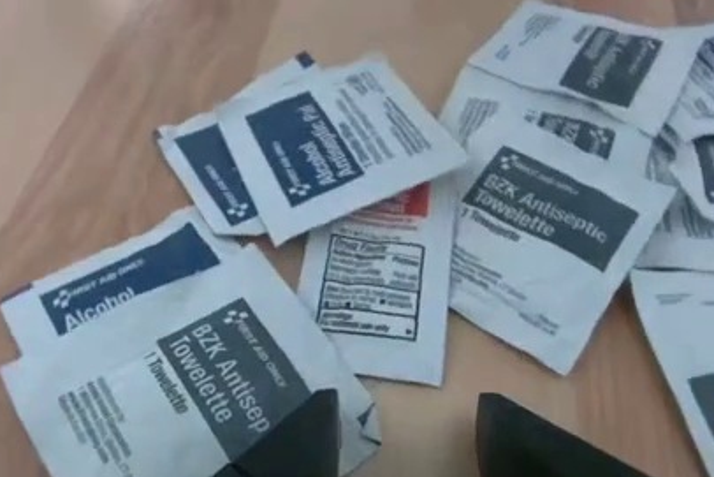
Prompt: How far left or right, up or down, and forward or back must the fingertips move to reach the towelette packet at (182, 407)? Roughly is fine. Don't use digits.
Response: left: forty-two millimetres, up: three millimetres and back: three millimetres

